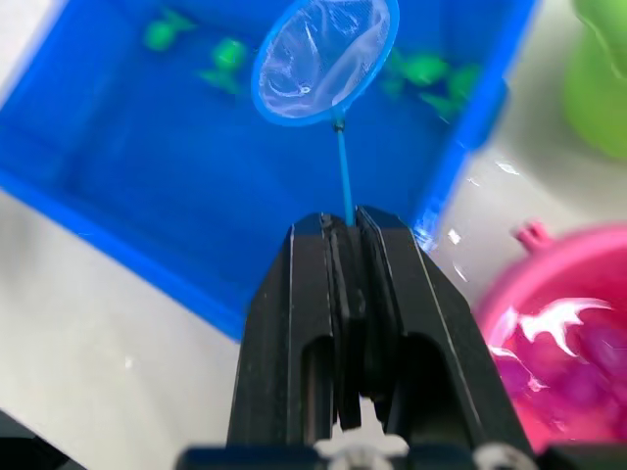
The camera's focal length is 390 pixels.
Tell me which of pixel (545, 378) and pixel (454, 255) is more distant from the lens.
pixel (454, 255)
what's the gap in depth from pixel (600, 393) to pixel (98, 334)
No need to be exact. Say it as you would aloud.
ten centimetres
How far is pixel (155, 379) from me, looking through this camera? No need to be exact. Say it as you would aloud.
twenty-five centimetres
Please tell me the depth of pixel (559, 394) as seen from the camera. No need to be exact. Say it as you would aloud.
seventeen centimetres
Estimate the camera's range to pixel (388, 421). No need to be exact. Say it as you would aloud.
six centimetres
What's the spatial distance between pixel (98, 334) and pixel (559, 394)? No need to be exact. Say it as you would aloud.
twenty-eight centimetres
